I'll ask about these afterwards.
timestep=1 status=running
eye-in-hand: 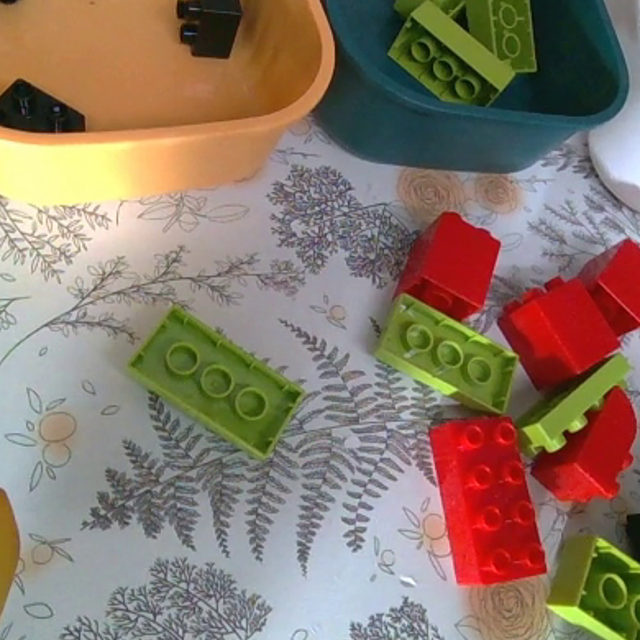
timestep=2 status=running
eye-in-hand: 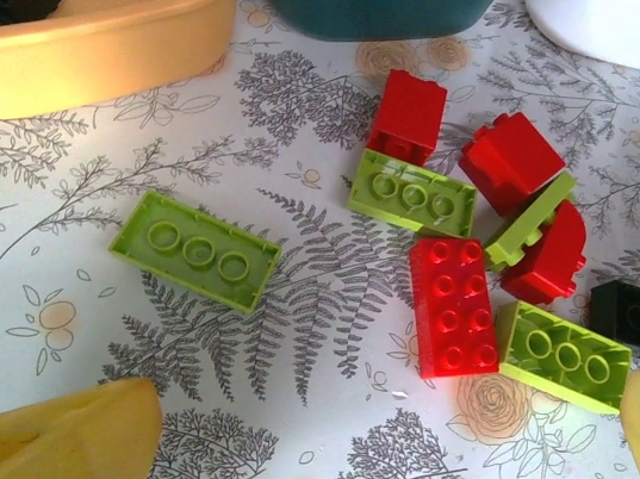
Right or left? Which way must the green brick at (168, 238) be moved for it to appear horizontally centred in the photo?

right

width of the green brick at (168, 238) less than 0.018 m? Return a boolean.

false

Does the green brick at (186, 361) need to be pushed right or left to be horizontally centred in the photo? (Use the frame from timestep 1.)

right

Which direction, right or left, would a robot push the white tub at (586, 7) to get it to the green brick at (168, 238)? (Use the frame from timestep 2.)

left

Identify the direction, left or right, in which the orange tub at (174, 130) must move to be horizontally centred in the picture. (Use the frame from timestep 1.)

right

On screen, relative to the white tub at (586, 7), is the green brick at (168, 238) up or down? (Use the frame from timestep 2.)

down

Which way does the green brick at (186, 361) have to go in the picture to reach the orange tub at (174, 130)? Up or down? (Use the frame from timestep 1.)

up

